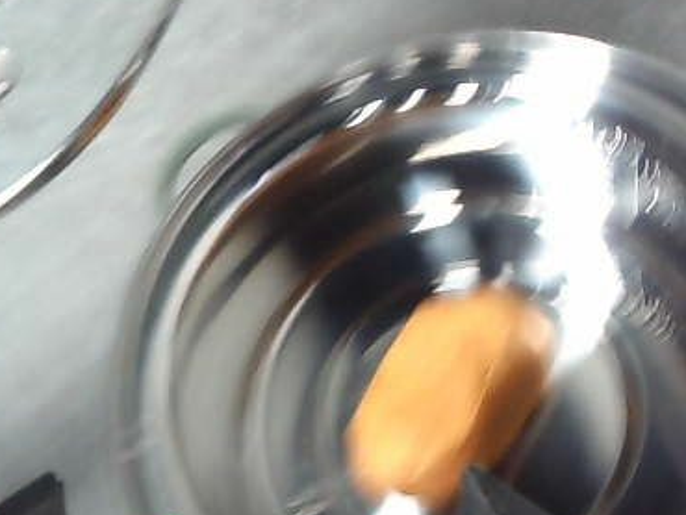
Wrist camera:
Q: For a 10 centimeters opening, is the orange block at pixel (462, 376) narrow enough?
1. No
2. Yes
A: 2
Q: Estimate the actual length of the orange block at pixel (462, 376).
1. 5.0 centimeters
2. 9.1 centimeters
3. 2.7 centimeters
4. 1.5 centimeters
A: 2
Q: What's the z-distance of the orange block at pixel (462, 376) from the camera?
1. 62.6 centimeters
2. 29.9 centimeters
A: 2
